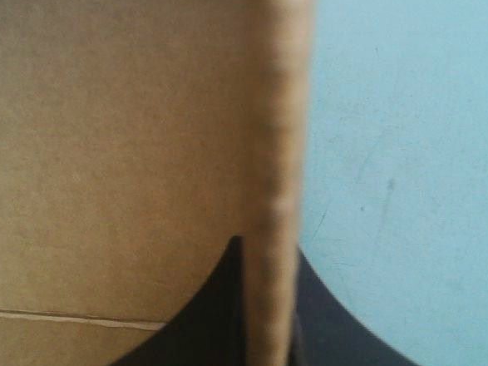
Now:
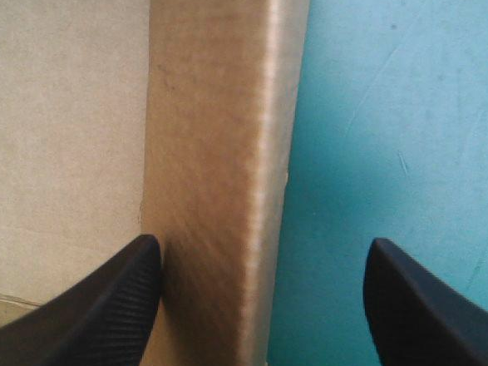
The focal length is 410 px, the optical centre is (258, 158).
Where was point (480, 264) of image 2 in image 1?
[329, 214]
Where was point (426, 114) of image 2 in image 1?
[307, 149]
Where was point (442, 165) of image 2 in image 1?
[313, 170]
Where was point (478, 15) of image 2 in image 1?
[326, 115]
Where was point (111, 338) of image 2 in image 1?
on the gripper
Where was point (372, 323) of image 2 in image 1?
on the gripper
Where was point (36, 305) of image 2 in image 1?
[115, 228]
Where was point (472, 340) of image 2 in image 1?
on the gripper
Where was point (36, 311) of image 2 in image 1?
on the gripper
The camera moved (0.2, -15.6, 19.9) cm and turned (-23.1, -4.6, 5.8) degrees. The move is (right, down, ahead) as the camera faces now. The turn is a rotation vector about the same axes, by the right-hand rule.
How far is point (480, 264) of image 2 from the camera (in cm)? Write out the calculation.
Match in image 1: (329, 214)
Lens distortion: small
Corrected for the turn = (329, 214) rotated by (23.1, 4.6, -5.8) degrees = (364, 36)
Parallax in y = 36 − 264 = -228 px
Pixels from centre = 36 − 158 = -122 px
Depth = (focal length × move down − pixels from centre × move ahead) / parallax = (410 × (-15.6) − (-122) × 19.9) / (-228) = (-6396 − (-2427.8)) / (-228) = -3968.2 / (-228) = 17.4 cm
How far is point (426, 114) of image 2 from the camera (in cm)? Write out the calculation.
Match in image 1: (307, 149)
Lens distortion: small
Corrected for the turn = (307, 149) rotated by (23.1, 4.6, -5.8) degrees = (337, -36)
Parallax in y = -36 − 114 = -150 px
Pixels from centre = -36 − 158 = -194 px
Depth = (focal length × move down − pixels from centre × move ahead) / parallax = (410 × (-15.6) − (-194) × 19.9) / (-150) = (-6396 − (-3860.6)) / (-150) = -2535.4 / (-150) = 16.9 cm
